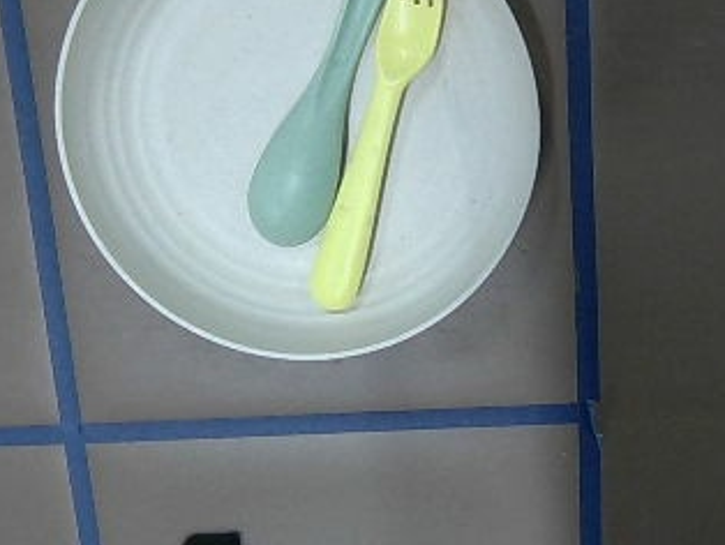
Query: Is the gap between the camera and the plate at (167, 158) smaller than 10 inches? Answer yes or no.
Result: no
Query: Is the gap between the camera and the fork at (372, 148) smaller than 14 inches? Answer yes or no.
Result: no
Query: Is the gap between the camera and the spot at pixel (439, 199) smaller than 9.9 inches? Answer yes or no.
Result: no
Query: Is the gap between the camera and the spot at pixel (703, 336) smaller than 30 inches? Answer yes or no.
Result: yes
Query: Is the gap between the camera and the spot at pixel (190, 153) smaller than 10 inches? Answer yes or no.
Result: no
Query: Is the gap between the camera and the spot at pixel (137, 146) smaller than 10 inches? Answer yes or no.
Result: no
